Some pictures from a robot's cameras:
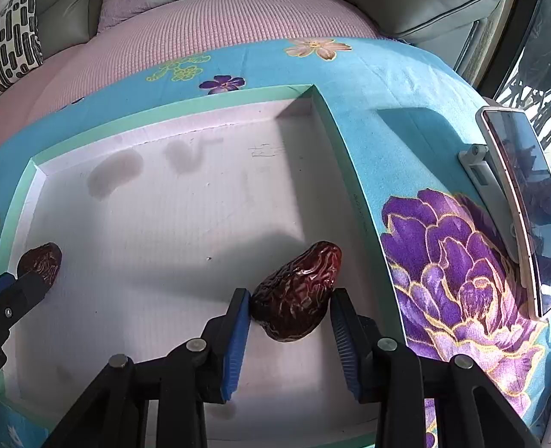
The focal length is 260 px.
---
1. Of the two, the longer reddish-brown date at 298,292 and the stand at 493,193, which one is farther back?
the stand
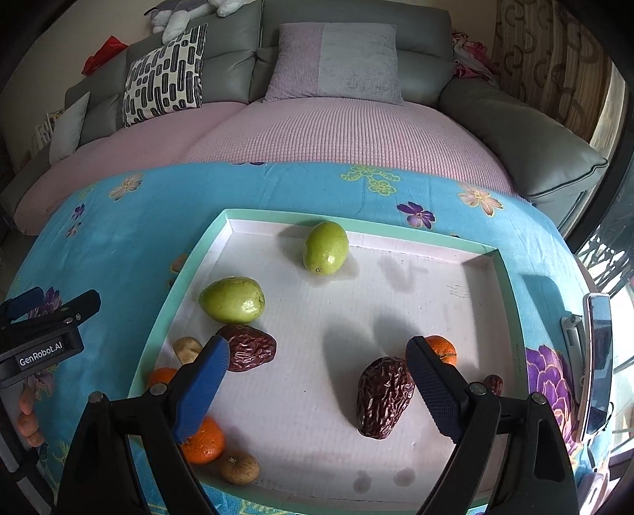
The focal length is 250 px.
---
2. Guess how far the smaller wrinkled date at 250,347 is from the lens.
approximately 15.1 cm
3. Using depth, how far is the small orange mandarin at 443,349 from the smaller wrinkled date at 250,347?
approximately 13.3 cm
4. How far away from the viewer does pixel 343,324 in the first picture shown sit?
approximately 9.1 cm
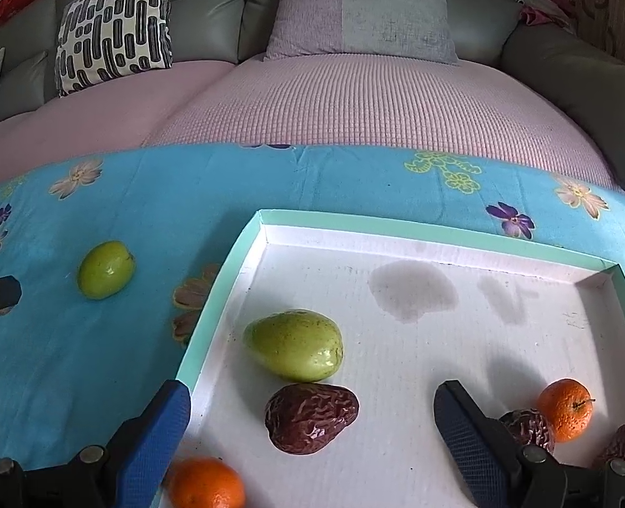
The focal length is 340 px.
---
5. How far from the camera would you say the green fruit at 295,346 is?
approximately 15.9 cm
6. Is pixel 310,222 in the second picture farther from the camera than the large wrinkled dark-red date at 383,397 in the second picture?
yes
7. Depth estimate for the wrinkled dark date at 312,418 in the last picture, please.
approximately 13.7 cm
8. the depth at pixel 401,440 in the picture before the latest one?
approximately 12.8 cm
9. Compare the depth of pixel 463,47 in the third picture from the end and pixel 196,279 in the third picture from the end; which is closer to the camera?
pixel 196,279 in the third picture from the end
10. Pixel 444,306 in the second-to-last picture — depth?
approximately 19.6 cm
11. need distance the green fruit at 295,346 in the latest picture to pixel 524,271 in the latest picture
approximately 18.5 cm
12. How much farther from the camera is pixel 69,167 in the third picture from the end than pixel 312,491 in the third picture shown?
6.2 cm
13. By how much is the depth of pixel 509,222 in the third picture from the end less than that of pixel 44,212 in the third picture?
17.5 cm
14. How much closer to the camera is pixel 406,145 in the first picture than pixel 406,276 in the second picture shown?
3.4 cm
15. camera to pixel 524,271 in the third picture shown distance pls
approximately 22.3 cm
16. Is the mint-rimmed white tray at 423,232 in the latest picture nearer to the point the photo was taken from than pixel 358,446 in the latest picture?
no
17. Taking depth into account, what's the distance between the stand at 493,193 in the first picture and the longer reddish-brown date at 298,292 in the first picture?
approximately 18.2 cm
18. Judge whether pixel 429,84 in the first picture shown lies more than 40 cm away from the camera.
no
